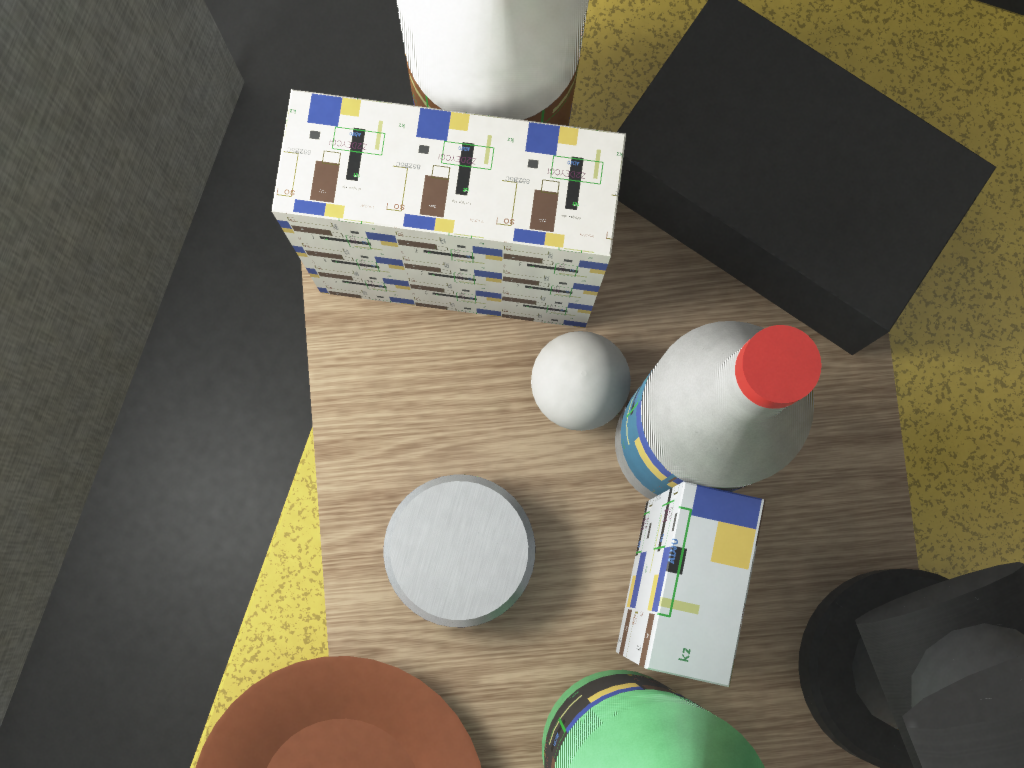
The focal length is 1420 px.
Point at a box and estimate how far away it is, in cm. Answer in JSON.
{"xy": [691, 582], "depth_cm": 65.9}
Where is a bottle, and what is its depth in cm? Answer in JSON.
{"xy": [720, 409], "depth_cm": 60.0}
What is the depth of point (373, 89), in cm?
161.0
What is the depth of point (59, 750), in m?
1.504
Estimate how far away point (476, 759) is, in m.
0.790
